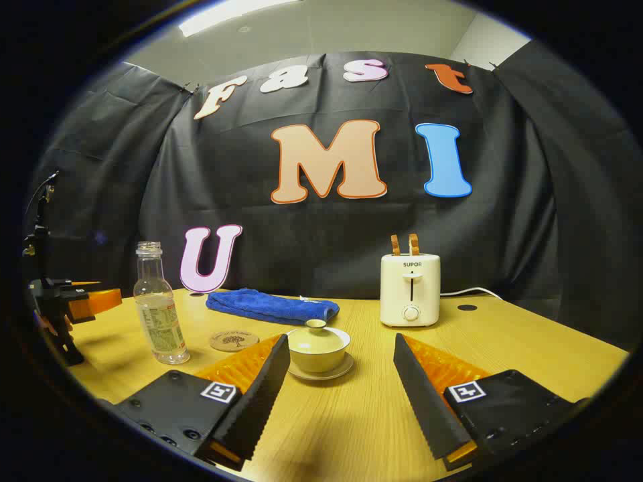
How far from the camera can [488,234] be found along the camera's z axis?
0.52 m

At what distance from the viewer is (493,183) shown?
0.51 metres

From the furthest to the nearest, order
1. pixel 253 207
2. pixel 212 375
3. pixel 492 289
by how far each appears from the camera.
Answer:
pixel 253 207, pixel 492 289, pixel 212 375

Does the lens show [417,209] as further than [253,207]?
No

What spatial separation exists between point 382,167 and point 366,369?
2.141 feet

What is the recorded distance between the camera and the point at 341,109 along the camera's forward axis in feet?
2.33

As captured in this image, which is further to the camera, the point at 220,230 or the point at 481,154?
the point at 220,230

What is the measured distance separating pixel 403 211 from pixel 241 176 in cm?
64.9

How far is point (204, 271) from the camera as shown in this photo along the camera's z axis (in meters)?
0.84

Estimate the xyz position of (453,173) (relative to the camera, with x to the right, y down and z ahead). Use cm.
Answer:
(42.4, -25.9, 57.3)

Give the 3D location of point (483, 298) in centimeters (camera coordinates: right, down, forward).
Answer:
(49.8, 20.5, 50.4)

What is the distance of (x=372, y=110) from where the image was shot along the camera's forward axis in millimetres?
672

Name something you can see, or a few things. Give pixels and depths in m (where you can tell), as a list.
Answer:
- round brown coaster (233, 341): 0.334 m
- clear uncapped water bottle (159, 307)
- cream toaster (411, 288): 0.387 m
- pale teacup (318, 349): 0.227 m
- folded blue cloth (273, 305): 0.500 m

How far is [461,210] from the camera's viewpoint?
564mm

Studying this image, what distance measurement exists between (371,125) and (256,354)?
0.82 m

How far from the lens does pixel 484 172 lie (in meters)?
0.53

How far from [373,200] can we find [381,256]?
208 mm

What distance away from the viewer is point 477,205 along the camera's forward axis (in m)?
0.54
